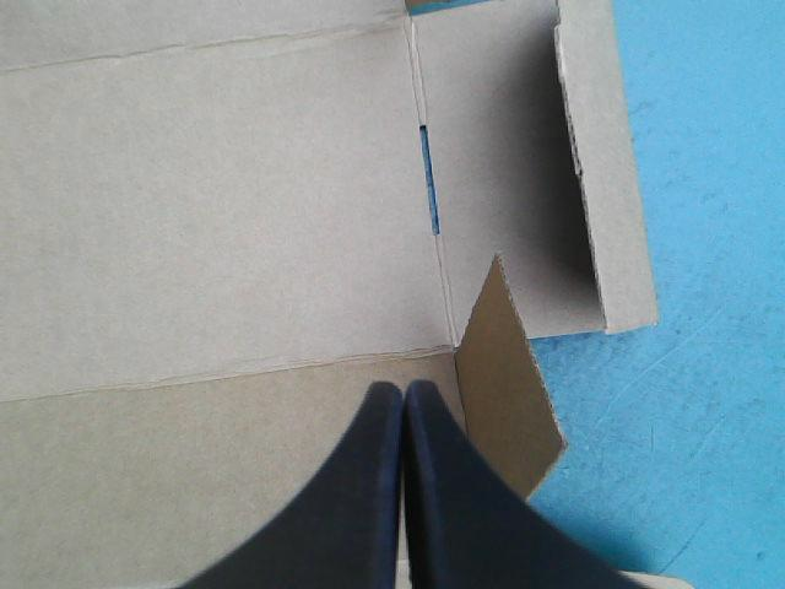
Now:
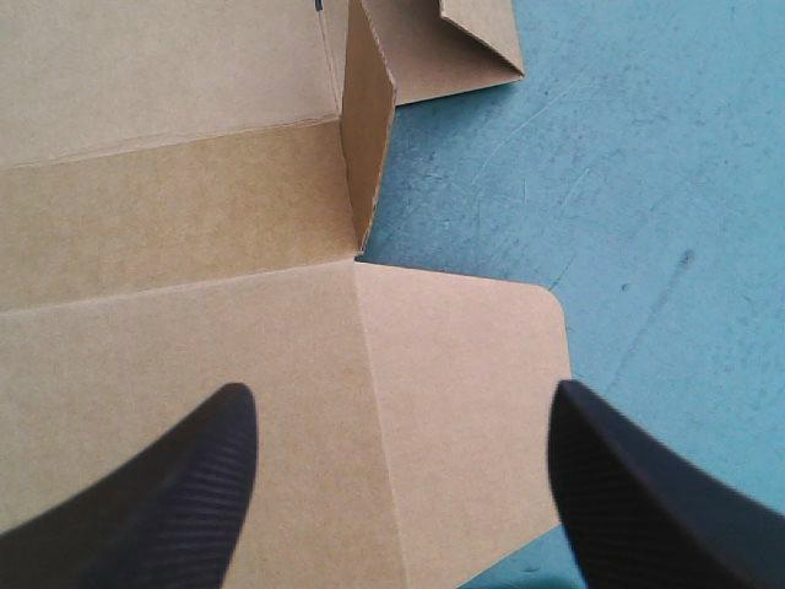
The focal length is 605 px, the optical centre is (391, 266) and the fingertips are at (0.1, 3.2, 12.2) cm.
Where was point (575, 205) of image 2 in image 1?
[708, 459]
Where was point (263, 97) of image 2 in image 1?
[374, 323]
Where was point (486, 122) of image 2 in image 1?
[611, 360]
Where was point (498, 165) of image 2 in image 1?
[624, 408]
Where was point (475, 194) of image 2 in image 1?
[598, 440]
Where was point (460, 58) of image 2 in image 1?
[588, 297]
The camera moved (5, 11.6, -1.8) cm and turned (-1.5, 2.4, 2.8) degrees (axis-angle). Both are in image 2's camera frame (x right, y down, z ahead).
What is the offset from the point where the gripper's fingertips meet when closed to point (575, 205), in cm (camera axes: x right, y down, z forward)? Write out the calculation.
Match in image 1: (708, 459)
Lens distortion: small
Without the rotation = (708, 459) rotated by (1.5, -2.4, -2.8) degrees = (682, 423)
Shift in y = 423 − 205 = 218 px
Pixels from centre = 423 − 266 = 157 px
Depth = (focal length × move down − pixels from centre × move ahead) ÷ shift = (605 × 11.6 − 157 × (-1.8)) ÷ 218 = (7018 − (-282.6)) ÷ 218 = 7300.6 ÷ 218 = 33.5 cm
Right of the camera = (x − centre x) × depth ÷ focal length = (575 − 391) × 33.5 ÷ 605 = 10.2 cm
Down from the camera = (y − centre y) × depth ÷ focal length = (205 − 266) × 33.5 ÷ 605 = -3.4 cm
From the fingertips = (right, down, depth) − fingertips = (10.2, -3.4, 33.5) − (0.1, 3.2, 12.2) = (10.1, -6.6, 21.3) cm
Between the fingers? no
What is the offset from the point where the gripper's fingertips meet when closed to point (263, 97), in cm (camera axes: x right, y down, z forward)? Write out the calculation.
Match in image 1: (374, 323)
Lens distortion: small
Without the rotation = (374, 323) rotated by (1.5, -2.4, -2.8) degrees = (351, 309)
Shift in y = 309 − 97 = 212 px
Pixels from centre = 309 − 266 = 43 px
Depth = (focal length × move down − pixels from centre × move ahead) ÷ shift = (605 × 11.6 − 43 × (-1.8)) ÷ 212 = (7018 − (-77.4)) ÷ 212 = 7095.4 ÷ 212 = 33.5 cm
Right of the camera = (x − centre x) × depth ÷ focal length = (263 − 391) × 33.5 ÷ 605 = -7.1 cm
Down from the camera = (y − centre y) × depth ÷ focal length = (97 − 266) × 33.5 ÷ 605 = -9.4 cm
From the fingertips = (right, down, depth) − fingertips = (-7.1, -9.4, 33.5) − (0.1, 3.2, 12.2) = (-7.2, -12.6, 21.3) cm
Between the fingers? no
